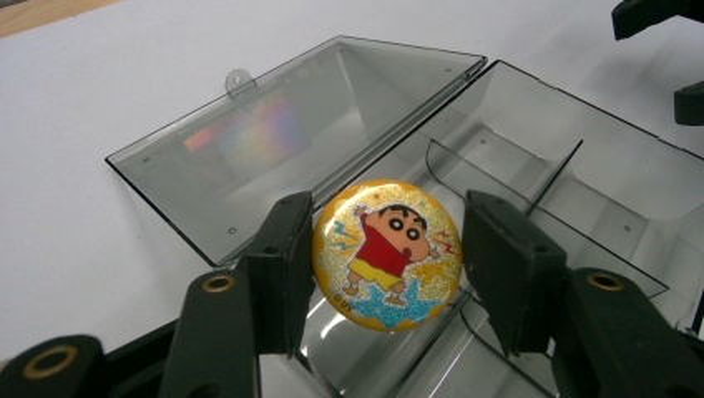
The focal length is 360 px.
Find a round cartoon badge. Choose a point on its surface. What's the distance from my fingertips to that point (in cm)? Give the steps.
Where the fingertips would meet: at (383, 223), depth ~ 11.4 cm
Round cartoon badge: at (387, 247), depth ~ 8.8 cm
Ahead = object depth - fingertip depth = 8.8 - 11.4 = -2.6 cm
Right of the fingertips ~ -0.1 cm
Down from the fingertips ~ 0.4 cm
Distance = sqrt(ahead**2 + right**2 + down**2) = sqrt((-2.6)**2 + (-0.1)**2 + 0.4**2) = 2.6 cm
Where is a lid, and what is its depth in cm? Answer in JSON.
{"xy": [301, 126], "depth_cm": 22.3}
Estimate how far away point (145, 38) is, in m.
0.27
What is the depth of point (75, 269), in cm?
16.2
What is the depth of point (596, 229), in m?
0.19
